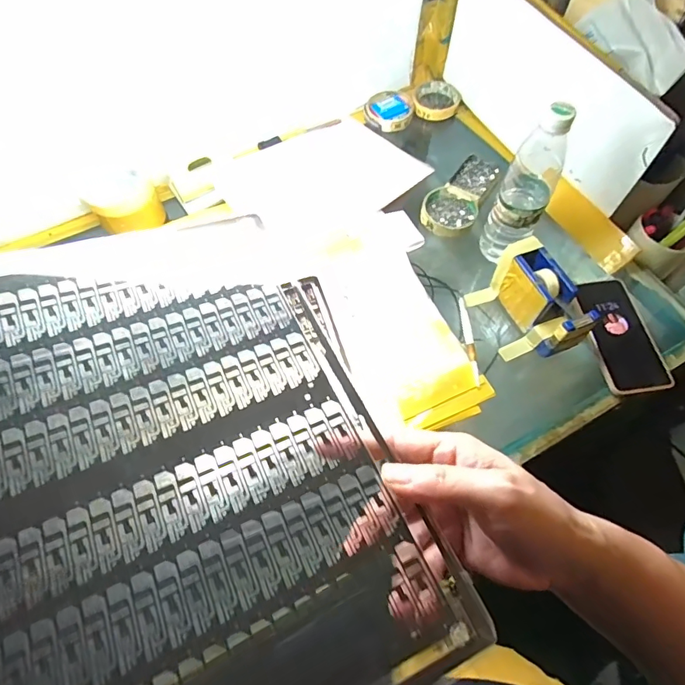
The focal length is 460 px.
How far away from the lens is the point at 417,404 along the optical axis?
0.57 m

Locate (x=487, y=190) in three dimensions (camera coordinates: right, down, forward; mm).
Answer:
(229, -240, 734)

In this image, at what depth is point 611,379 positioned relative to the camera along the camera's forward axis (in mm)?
595

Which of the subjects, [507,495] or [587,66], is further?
[587,66]

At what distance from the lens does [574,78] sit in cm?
65.5

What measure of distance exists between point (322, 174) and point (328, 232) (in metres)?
0.13

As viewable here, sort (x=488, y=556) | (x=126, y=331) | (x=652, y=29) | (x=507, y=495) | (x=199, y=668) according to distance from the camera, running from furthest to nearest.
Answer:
(x=652, y=29) → (x=199, y=668) → (x=126, y=331) → (x=488, y=556) → (x=507, y=495)

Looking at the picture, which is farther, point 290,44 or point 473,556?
point 290,44

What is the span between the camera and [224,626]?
459mm

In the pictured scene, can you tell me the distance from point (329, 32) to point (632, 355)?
73.4cm

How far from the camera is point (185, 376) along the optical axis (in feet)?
1.08

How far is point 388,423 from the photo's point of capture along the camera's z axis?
0.55 m

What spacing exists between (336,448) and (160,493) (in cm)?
12.1

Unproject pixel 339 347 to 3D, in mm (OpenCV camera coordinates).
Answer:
(-5, 6, 605)

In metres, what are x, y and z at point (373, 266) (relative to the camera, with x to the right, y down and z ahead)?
(0.044, -0.109, 0.664)

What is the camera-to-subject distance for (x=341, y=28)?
32.38 inches

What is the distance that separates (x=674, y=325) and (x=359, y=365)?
0.45m

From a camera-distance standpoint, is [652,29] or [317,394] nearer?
[317,394]

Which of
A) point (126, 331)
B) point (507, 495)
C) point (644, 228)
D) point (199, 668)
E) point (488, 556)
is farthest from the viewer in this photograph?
point (644, 228)

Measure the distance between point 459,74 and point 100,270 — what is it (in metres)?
0.86

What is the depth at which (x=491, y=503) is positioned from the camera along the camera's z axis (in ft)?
0.75

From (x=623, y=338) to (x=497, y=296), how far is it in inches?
6.67

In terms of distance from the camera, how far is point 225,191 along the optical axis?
27.58 inches
